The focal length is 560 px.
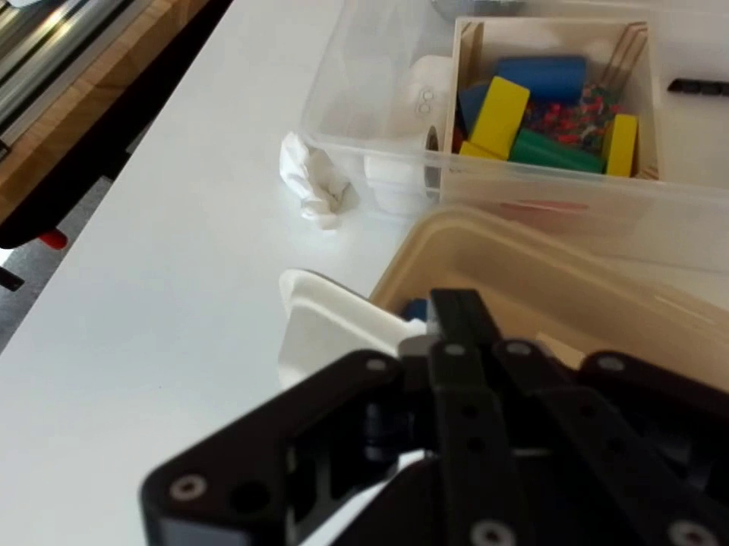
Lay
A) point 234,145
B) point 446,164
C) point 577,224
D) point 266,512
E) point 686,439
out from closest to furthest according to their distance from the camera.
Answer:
point 266,512, point 686,439, point 446,164, point 577,224, point 234,145

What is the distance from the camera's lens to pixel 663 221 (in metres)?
0.32

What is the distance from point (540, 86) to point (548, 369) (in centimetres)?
31.9

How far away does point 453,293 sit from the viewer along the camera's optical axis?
170 millimetres

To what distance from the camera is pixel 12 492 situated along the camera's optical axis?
1.213 feet

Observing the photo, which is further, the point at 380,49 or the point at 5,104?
the point at 5,104

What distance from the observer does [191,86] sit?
0.51 meters

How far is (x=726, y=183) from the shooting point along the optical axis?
0.40 meters

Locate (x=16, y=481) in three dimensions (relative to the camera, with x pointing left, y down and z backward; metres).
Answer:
(0.236, 0.142, -0.372)

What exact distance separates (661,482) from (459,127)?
13.71 inches

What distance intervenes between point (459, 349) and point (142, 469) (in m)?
0.31

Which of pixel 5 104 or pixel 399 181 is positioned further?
pixel 5 104

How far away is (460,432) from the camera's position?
0.303 ft

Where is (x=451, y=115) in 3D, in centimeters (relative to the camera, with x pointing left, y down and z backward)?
(-5.9, -10.7, -38.2)

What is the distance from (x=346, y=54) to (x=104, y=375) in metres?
0.28

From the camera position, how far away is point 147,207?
45.4 cm

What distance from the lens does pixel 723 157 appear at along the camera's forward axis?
40.5cm
